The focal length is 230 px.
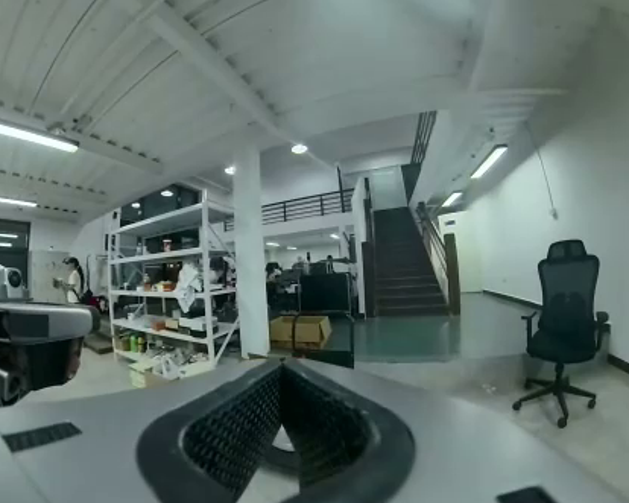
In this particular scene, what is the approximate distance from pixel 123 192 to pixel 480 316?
627.7cm

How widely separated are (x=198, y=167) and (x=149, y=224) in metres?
1.032

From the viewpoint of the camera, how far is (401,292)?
165.75 inches

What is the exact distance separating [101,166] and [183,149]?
4.818ft

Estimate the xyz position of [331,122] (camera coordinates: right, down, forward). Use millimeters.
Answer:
(206, -1338, 2207)

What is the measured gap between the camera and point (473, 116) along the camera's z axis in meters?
2.115

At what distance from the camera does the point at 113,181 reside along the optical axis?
3.021m

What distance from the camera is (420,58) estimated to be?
63.69 inches

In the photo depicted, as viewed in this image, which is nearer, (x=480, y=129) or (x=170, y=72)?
(x=170, y=72)

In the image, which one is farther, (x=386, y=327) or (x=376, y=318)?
(x=376, y=318)

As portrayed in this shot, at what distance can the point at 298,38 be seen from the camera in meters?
1.386

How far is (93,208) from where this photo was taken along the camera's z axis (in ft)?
12.006

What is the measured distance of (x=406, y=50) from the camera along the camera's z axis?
1539 mm

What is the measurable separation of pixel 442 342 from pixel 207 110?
140.74 inches

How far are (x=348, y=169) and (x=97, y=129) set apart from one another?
8.511 m

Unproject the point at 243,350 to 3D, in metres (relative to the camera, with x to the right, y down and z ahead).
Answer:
(-0.736, 1.065, 2.266)

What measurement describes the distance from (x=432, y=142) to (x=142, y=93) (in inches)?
160.37

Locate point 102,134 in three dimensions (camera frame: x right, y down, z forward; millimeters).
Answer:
(-2465, -1411, 1854)

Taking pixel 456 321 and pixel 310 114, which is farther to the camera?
pixel 456 321

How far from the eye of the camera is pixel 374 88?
2.016 m

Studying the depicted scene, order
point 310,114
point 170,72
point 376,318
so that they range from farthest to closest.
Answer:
point 376,318 → point 310,114 → point 170,72

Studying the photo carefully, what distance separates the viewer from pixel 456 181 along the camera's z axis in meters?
4.709

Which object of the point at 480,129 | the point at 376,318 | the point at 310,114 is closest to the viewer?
the point at 310,114
